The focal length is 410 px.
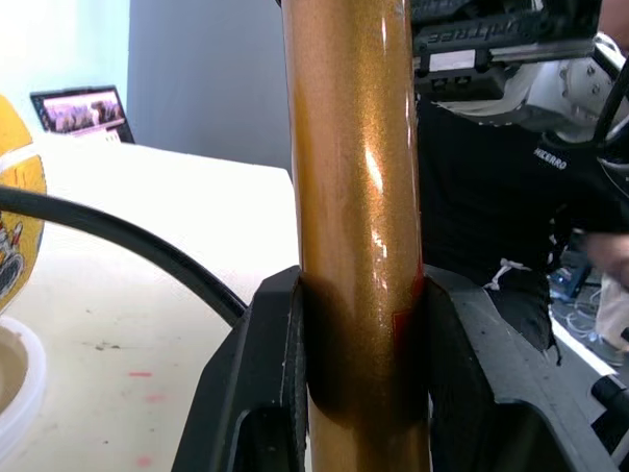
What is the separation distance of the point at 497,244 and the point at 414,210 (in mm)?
863

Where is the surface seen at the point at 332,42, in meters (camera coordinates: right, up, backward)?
(0.004, 0.039, -0.081)

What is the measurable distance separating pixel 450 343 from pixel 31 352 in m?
0.23

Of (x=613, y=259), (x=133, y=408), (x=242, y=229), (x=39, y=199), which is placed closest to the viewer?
(x=39, y=199)

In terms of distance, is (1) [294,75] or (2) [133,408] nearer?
(1) [294,75]

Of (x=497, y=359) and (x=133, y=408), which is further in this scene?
(x=133, y=408)

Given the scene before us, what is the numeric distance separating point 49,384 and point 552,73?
0.33 metres

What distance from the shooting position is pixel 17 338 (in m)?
0.22

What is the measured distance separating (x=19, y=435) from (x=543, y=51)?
0.837 ft

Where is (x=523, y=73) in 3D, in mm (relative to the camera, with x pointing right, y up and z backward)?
(105, 82, -203)

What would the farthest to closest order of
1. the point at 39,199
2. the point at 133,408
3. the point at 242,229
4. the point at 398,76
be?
the point at 242,229, the point at 133,408, the point at 39,199, the point at 398,76

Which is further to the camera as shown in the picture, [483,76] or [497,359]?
[483,76]

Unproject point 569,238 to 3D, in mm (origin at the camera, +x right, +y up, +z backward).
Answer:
(542, -4, -861)

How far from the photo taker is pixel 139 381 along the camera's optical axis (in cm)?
22.1

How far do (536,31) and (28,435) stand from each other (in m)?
0.26

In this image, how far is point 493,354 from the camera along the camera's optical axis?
0.06 metres

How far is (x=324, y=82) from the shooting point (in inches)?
3.24

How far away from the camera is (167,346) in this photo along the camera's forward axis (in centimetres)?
24.9

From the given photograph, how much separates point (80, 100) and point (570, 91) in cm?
95.4

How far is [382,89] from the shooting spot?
0.267 ft

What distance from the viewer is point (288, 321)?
7.1cm

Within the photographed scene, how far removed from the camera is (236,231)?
41.6cm

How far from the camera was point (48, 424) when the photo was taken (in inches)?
7.39
